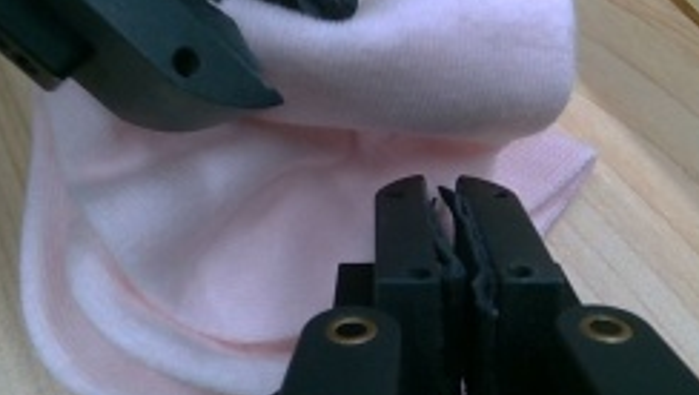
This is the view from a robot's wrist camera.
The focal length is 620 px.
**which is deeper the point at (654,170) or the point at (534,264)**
the point at (654,170)

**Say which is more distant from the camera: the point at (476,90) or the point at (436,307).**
the point at (476,90)

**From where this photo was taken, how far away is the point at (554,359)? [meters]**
0.058 meters

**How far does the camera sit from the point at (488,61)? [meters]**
0.086 meters

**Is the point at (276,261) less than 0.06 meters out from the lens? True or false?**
false

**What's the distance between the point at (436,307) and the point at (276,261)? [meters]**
0.043 meters

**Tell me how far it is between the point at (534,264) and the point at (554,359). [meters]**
0.011 meters

